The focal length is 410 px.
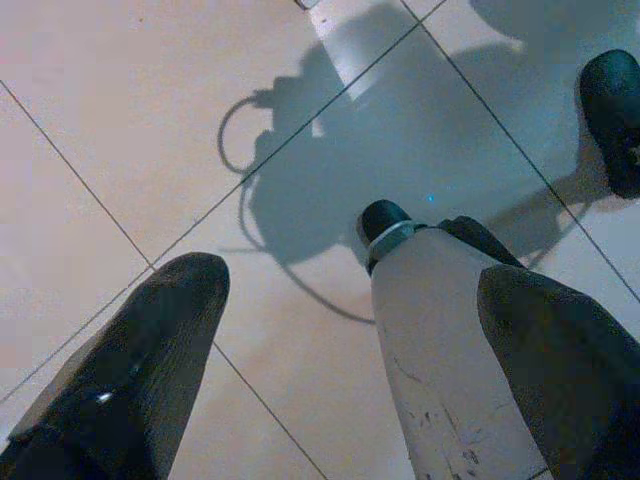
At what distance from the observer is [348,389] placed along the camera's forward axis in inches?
25.29

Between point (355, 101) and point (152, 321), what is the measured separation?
559mm

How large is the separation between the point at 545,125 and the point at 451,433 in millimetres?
554

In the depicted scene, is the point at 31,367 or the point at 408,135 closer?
the point at 408,135

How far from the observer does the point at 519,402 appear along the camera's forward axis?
8.8 centimetres

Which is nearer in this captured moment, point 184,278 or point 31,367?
point 184,278

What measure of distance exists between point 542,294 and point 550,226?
1.877ft

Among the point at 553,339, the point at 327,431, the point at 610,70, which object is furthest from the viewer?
the point at 327,431

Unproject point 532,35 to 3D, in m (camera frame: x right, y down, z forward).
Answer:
(0.277, -0.276, 0.539)

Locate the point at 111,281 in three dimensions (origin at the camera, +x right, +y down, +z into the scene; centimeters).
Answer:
(-34.5, 6.3, 66.5)

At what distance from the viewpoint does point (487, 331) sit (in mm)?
103

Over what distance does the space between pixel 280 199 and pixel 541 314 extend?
553mm

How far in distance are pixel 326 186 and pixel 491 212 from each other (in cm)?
24.0

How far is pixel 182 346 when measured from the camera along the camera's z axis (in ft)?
0.240

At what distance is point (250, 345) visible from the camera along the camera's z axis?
656 millimetres

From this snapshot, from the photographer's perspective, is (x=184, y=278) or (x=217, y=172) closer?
(x=184, y=278)

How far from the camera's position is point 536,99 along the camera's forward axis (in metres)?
0.550

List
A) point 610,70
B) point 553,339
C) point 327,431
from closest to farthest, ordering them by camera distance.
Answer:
point 553,339, point 610,70, point 327,431

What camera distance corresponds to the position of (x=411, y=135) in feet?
1.897

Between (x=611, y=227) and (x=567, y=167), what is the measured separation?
10.4 cm

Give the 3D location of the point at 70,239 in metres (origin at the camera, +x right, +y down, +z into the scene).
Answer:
(-0.412, -0.006, 0.663)

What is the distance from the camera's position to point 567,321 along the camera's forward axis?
7.2cm

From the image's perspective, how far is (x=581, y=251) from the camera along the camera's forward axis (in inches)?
22.83
